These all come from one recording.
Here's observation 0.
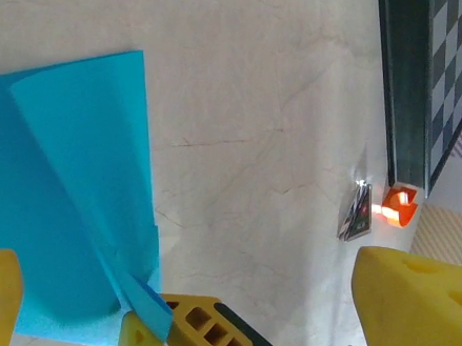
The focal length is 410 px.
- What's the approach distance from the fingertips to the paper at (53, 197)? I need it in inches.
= 3.0
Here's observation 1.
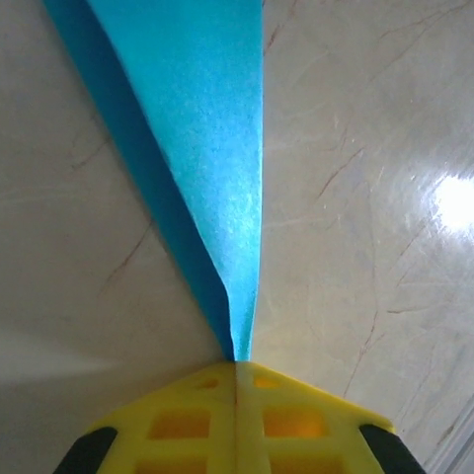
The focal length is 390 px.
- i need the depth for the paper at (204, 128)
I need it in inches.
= 3.0
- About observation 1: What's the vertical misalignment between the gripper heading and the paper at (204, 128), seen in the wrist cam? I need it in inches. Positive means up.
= +2.3
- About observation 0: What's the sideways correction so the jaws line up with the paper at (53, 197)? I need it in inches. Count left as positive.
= +2.2
